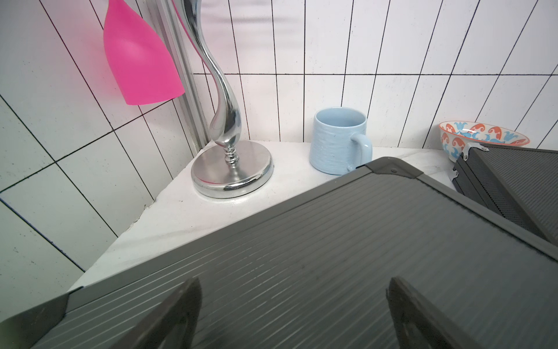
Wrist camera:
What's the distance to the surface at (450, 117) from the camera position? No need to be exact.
I'd estimate 40 cm.
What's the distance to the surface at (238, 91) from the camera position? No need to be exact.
I'd estimate 44 cm.
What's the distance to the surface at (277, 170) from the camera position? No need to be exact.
I'd estimate 39 cm.
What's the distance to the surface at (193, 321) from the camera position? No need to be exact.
I'd estimate 9 cm.
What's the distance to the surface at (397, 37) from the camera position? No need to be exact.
I'd estimate 34 cm.
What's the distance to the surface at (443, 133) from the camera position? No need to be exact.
I'd estimate 38 cm.
